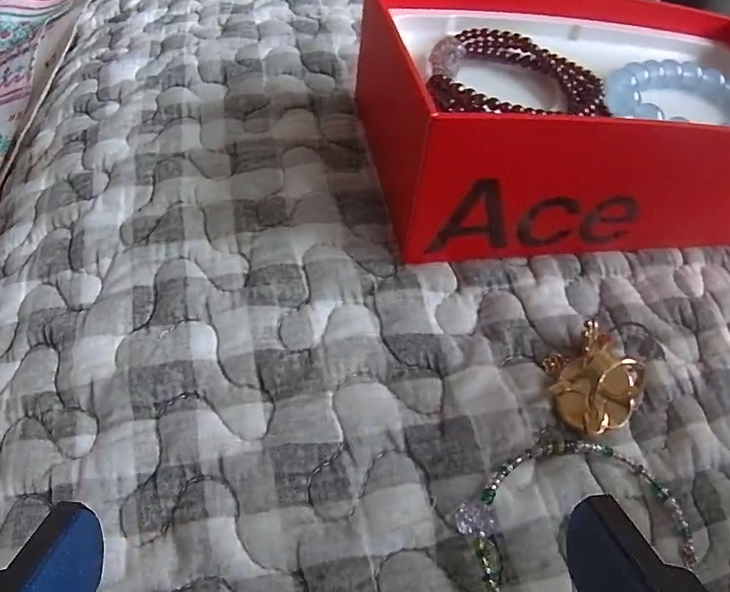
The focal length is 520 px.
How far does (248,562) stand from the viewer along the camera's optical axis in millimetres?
133

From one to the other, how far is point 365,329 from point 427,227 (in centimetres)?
3.6

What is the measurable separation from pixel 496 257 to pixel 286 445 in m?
0.10

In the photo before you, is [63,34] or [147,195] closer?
[147,195]

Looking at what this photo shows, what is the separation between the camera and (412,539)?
140mm

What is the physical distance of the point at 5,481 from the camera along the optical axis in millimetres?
141

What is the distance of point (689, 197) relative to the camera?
0.639 feet

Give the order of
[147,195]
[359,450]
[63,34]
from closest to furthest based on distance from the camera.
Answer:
[359,450] → [147,195] → [63,34]

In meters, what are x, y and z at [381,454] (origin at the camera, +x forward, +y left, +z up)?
(0.155, -0.004, -0.040)

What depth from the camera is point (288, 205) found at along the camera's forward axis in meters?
0.21

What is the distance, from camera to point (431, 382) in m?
0.17

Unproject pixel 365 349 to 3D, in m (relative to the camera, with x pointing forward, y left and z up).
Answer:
(0.175, 0.000, -0.015)

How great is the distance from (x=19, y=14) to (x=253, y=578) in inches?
15.22

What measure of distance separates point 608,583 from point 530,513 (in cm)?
5.9

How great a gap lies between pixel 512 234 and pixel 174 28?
0.654ft

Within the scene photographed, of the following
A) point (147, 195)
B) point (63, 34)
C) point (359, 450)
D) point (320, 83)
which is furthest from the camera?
point (63, 34)

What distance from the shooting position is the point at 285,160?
0.734 feet

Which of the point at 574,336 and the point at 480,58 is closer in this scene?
the point at 574,336

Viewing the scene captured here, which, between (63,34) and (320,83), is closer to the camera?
(320,83)

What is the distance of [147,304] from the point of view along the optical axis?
178mm

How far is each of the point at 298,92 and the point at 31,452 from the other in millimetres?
175

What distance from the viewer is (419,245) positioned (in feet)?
0.63

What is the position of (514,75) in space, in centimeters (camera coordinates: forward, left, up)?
(21.4, -5.4, 8.0)
